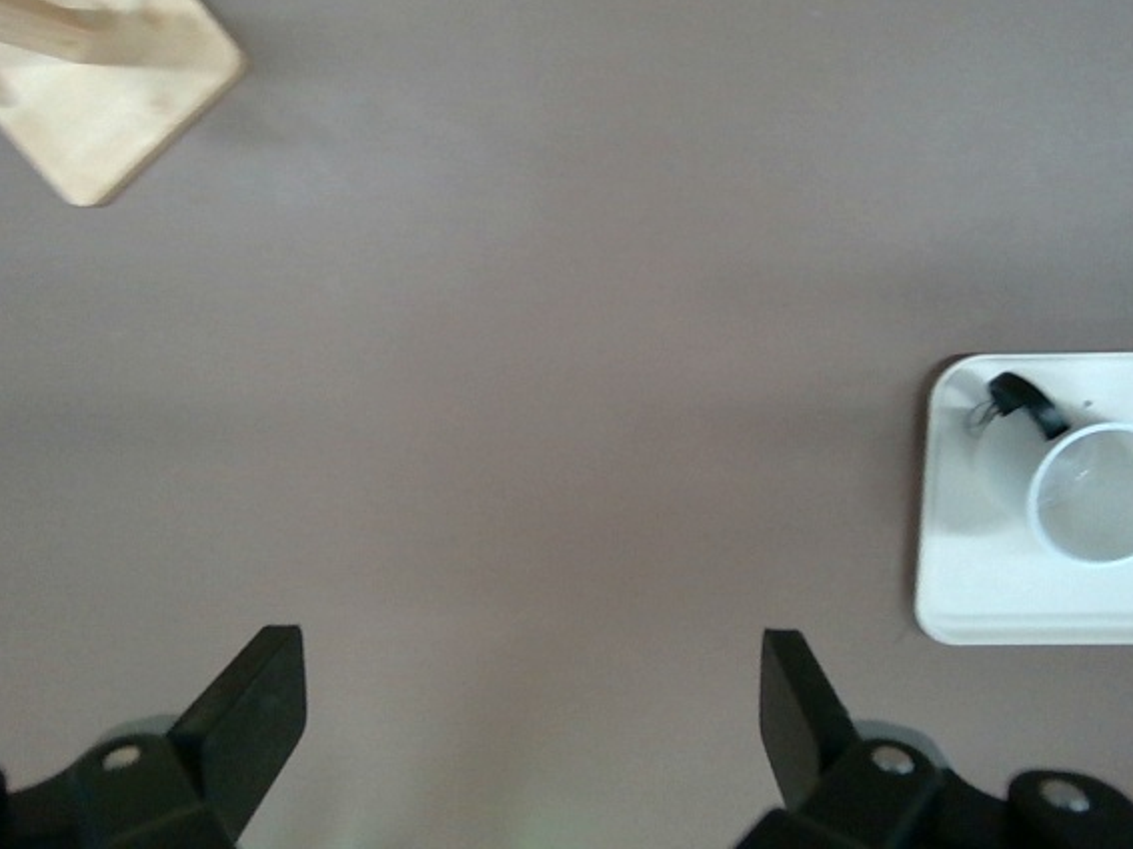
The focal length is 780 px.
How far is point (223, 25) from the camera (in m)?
0.511
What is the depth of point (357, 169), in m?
0.528
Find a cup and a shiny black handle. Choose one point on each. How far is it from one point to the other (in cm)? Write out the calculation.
Cup: pixel (1097, 489), depth ≈ 53.7 cm
Shiny black handle: pixel (1011, 393), depth ≈ 49.0 cm
Gap in the image plane ≈ 11.1 cm
Depth gap = 53.7 − 49.0 = 4.7 cm
Total distance = √(gap in the image plane² + depth gap²) = √(11.1² + 4.7²) = 12.1 cm
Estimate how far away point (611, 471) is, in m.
0.567
